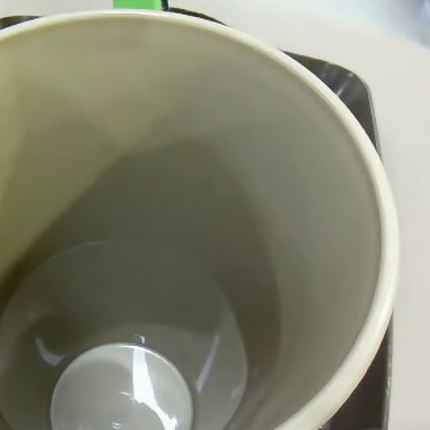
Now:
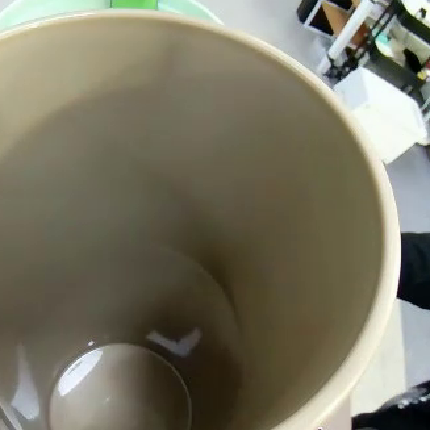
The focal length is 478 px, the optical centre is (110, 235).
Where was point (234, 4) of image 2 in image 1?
out of view
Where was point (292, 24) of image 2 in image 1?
out of view
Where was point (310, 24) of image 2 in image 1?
out of view
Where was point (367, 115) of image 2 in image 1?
out of view
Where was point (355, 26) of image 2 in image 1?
out of view
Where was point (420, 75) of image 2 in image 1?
out of view
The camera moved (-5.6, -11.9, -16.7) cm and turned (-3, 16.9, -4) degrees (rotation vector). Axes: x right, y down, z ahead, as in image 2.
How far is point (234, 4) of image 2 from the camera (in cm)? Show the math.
Match in image 1: out of view, so can't triangulate
Depth by eye ≈ 251.4 cm
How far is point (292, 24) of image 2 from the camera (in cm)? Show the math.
Match in image 1: out of view, so can't triangulate
Depth by eye ≈ 260.8 cm
